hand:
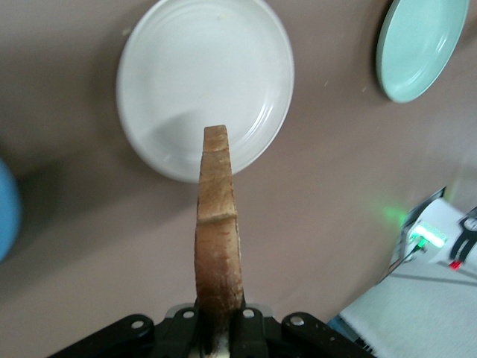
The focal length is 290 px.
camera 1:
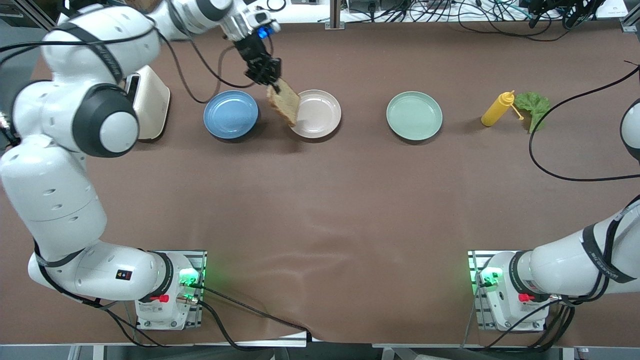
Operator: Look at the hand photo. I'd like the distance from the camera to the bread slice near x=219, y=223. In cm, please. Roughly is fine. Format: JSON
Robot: {"estimate_cm": 12}
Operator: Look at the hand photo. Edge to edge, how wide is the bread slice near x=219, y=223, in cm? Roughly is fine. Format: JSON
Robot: {"estimate_cm": 2}
